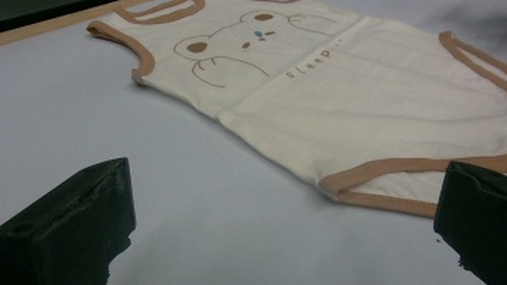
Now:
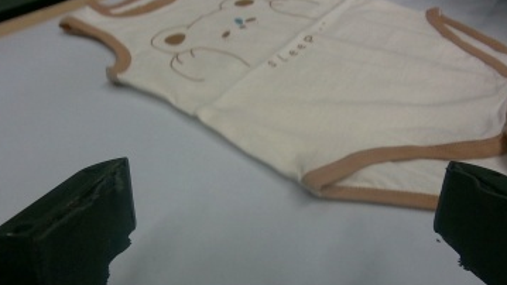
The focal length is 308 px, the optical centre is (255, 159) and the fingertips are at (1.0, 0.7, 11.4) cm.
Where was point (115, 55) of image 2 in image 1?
[139, 59]
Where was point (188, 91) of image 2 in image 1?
[210, 95]
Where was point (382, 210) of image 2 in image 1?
[395, 217]
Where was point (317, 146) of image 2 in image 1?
[333, 153]
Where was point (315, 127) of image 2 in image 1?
[332, 136]
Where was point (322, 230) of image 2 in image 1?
[337, 233]
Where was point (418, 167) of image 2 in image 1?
[431, 178]
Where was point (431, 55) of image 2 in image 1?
[444, 75]
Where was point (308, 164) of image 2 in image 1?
[325, 170]
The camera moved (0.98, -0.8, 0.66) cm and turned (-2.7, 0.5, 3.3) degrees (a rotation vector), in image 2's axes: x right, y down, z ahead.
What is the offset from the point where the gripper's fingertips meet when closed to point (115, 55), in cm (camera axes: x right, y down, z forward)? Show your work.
Match in image 1: (139, 59)
Lens distortion: small
Corrected for the turn = (139, 59) rotated by (2.7, -0.5, -3.3) degrees = (128, 49)
Parallax in x = 128 - 115 = 13 px
Pixels from centre = 128 - 255 = -127 px
Depth = (focal length × move right - pixels from centre × move ahead) / parallax = (308 × 0.98 - (-127) × 0.66) / 13 = (301.84 - (-83.82)) / 13 = 385.66 / 13 = 29.7 cm
Right of the camera ≈ -13.7 cm
Down from the camera ≈ -10.1 cm
From the fingertips = (right, down, depth) - fingertips = (-13.7, -10.1, 29.7) - (1.0, 0.7, 11.4) = (-14.7, -10.8, 18.3) cm
Would closing now pinch that exact spot? no
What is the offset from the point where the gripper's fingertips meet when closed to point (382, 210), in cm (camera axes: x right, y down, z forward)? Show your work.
Match in image 1: (395, 217)
Lens distortion: small
Corrected for the turn = (395, 217) rotated by (2.7, -0.5, -3.3) degrees = (393, 194)
Parallax in y = 194 - 210 = -16 px
Pixels from centre = 194 - 159 = 35 px
Depth = (focal length × move down - pixels from centre × move ahead) / parallax = (308 × (-0.8) - 35 × 0.66) / (-16) = (-246.4 - 23.1) / (-16) = -269.5 / (-16) = 16.8 cm
Right of the camera = (x - centre x) × depth / focal length = (382 - 255) × 16.8 / 308 = 6.9 cm
Down from the camera = (y - centre y) × depth / focal length = (210 - 159) × 16.8 / 308 = 2.8 cm
From the fingertips = (right, down, depth) - fingertips = (6.9, 2.8, 16.8) - (1.0, 0.7, 11.4) = (5.9, 2.1, 5.4) cm
Would closing now pinch that exact spot? no
